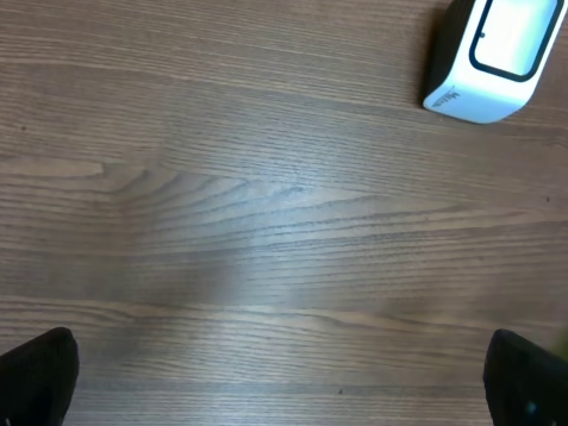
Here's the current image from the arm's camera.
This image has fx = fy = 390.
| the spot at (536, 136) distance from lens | 44.2 centimetres |
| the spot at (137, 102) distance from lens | 35.4 centimetres |
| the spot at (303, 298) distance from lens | 37.9 centimetres |
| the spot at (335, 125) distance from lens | 39.3 centimetres |
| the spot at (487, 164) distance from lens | 42.8 centimetres |
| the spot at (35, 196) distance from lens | 33.3 centimetres |
